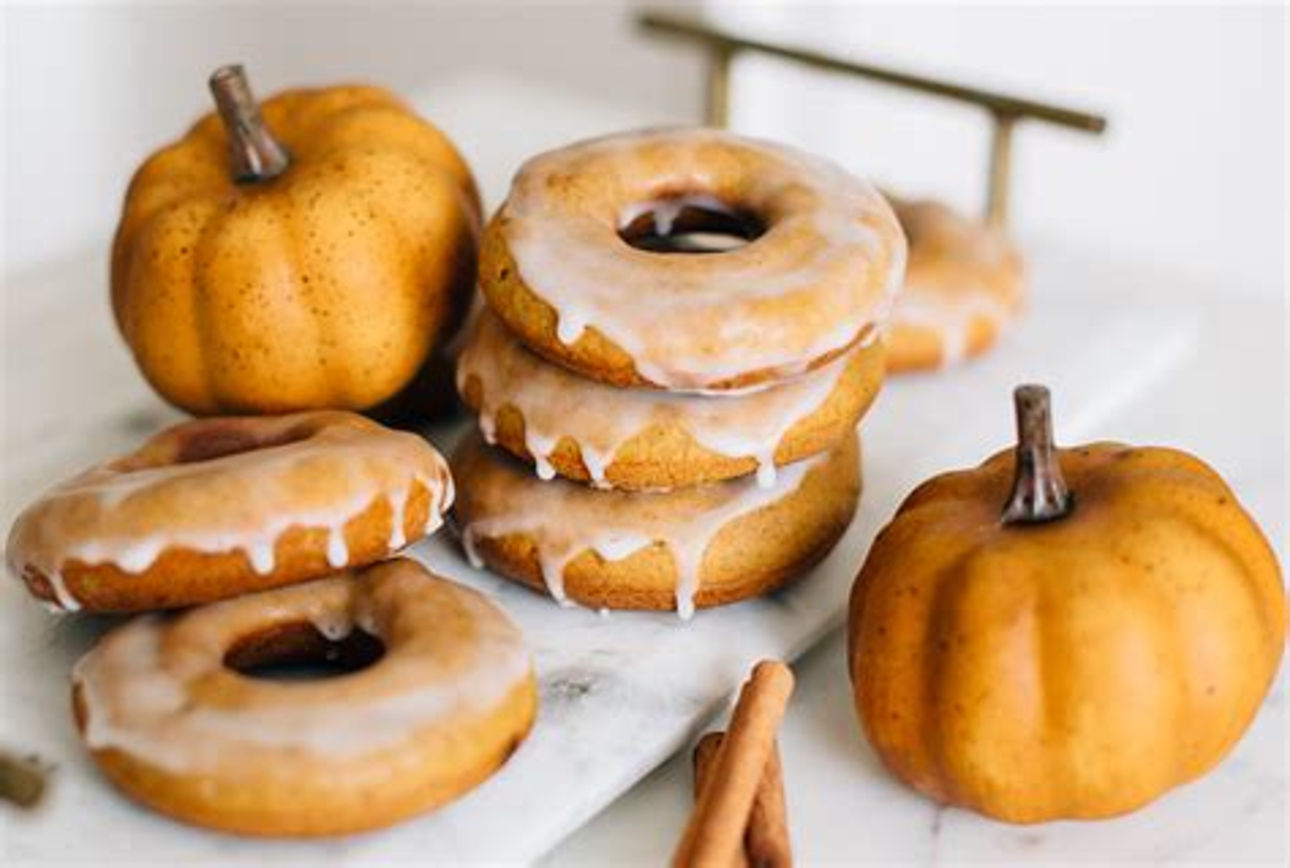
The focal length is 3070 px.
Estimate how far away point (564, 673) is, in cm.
61.2
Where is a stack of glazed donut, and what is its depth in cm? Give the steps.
Pixel: (670, 368)
Endpoints: (572, 602), (768, 145)
Apparent size = √((768 - 572)² + (602 - 145)²) = 497 px
Actual size ≈ 10.0 cm
Depth = focal length · actual size / apparent size = 3070 · 10.0 / 497 = 61.8 cm
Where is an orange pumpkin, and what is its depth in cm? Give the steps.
Pixel: (1062, 627)
Endpoints: (855, 692), (1275, 561)
Apparent size = √((1275 - 855)² + (692 - 561)²) = 440 px
Actual size ≈ 8.1 cm
Depth = focal length · actual size / apparent size = 3070 · 8.1 / 440 = 56.5 cm
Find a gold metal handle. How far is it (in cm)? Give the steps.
Pixel: (888, 77)
Endpoints: (638, 23), (1100, 131)
Apparent size = √((1100 - 638)² + (131 - 23)²) = 474 px
Actual size ≈ 12.9 cm
Depth = focal length · actual size / apparent size = 3070 · 12.9 / 474 = 83.6 cm
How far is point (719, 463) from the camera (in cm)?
60.8
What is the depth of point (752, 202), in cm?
64.0
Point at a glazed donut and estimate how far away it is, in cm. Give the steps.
Pixel: (308, 727)
Endpoints: (80, 727), (532, 678)
Apparent size = √((532 - 80)² + (727 - 678)²) = 455 px
Actual size ≈ 8.2 cm
Depth = focal length · actual size / apparent size = 3070 · 8.2 / 455 = 55.3 cm
